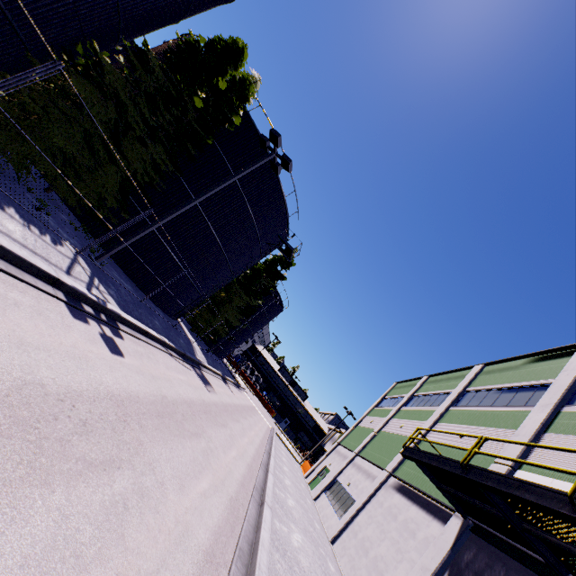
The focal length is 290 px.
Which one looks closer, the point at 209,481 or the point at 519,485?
the point at 519,485

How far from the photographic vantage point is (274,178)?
2086 cm

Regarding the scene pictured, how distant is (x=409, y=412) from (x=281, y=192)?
67.7 ft

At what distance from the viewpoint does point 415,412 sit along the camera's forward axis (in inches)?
904

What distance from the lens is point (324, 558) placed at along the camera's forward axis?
12.2 metres

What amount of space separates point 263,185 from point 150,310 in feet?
37.1

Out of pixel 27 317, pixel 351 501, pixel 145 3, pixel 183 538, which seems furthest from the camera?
pixel 351 501

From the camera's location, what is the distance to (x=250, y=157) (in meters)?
19.5

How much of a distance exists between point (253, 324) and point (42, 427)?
126 feet

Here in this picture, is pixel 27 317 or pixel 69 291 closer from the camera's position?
pixel 27 317

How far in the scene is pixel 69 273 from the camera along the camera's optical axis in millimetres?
9273

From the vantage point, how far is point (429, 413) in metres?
20.8

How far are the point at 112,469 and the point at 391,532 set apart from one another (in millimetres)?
14289

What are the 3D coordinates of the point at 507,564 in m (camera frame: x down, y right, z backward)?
(7.88, 6.24, -8.20)

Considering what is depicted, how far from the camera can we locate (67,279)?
7.16 metres

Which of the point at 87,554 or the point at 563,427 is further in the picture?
the point at 563,427

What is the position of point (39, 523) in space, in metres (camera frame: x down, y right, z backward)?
(2.23, -2.36, -2.73)

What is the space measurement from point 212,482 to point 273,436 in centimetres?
2653

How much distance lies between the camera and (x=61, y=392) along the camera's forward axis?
4.39 m

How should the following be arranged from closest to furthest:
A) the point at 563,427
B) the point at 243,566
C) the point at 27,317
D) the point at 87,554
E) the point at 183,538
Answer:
the point at 87,554 → the point at 183,538 → the point at 27,317 → the point at 243,566 → the point at 563,427

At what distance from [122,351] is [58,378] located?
12.1 feet

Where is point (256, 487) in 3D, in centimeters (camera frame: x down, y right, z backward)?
(733, -114, -1059)

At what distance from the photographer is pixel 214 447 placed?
9.57m
